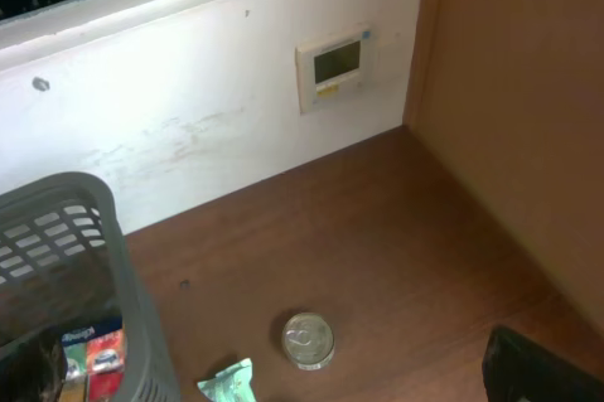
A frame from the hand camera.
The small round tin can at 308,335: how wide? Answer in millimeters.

About 71 millimeters.

